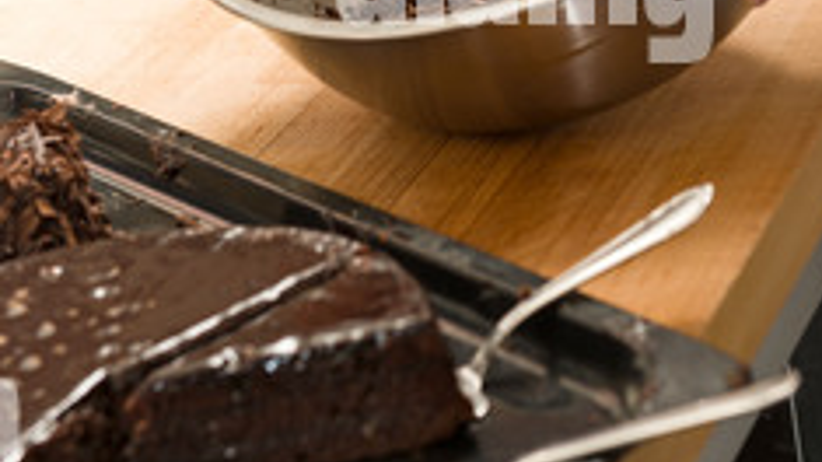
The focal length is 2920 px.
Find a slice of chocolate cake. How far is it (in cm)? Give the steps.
Pixel: (302, 383)
Opposite edges: (127, 439), (442, 341)
Size in the image = sqrt((442 - 127)**2 + (439 - 341)**2) = 330 px
True size ~ 11.1 cm
Distance = focal length * true size / size in the image = 2920 * 11.1 / 330 = 98.2 cm
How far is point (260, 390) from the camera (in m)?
0.983
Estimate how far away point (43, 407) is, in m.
0.987
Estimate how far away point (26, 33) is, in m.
1.329
